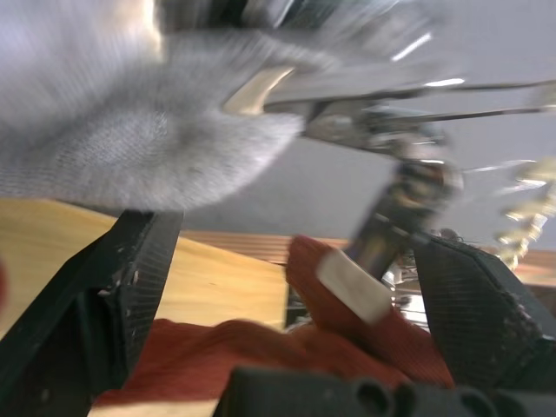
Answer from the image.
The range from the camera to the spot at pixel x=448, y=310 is 9 centimeters.
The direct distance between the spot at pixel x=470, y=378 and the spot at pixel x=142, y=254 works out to 8 centimeters.
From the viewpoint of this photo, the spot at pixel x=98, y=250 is 7 centimeters away.
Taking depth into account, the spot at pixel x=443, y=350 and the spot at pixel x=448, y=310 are 1 centimeter apart.
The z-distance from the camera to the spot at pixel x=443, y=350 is 9 centimeters.
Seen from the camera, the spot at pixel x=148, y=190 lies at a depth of 7 centimeters.
